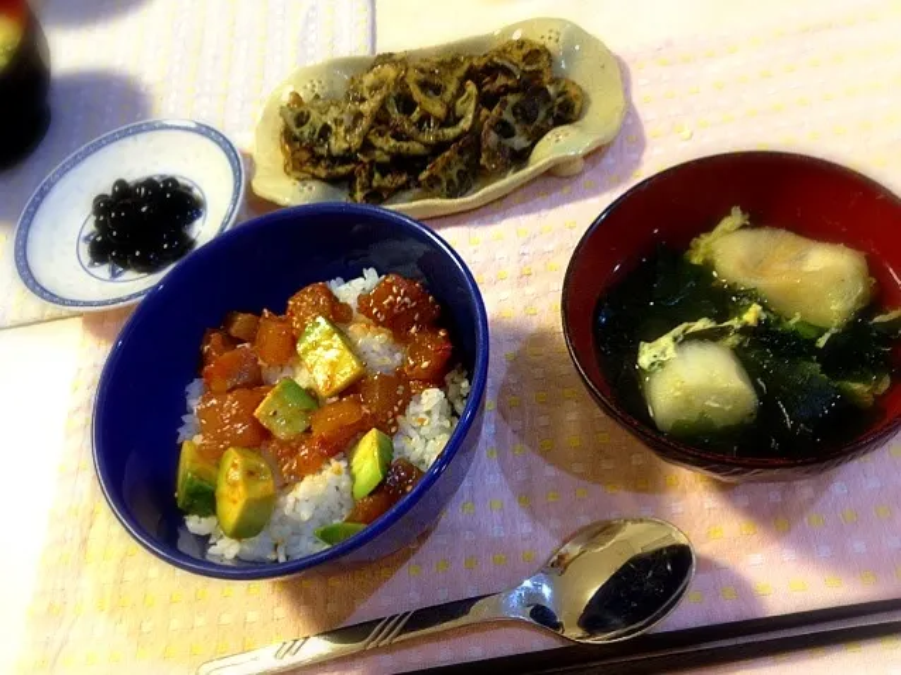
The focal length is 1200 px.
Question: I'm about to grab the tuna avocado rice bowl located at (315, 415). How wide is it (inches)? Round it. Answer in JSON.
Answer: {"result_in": 5}

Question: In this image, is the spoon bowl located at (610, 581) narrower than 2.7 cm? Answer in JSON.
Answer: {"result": false}

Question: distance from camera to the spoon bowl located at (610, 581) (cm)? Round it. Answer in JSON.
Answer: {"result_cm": 40}

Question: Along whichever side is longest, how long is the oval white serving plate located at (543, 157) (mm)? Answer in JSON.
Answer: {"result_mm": 164}

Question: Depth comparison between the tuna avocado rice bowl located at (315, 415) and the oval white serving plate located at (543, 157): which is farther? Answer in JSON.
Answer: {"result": "oval white serving plate"}

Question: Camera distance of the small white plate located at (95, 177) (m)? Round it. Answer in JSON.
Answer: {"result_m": 0.55}

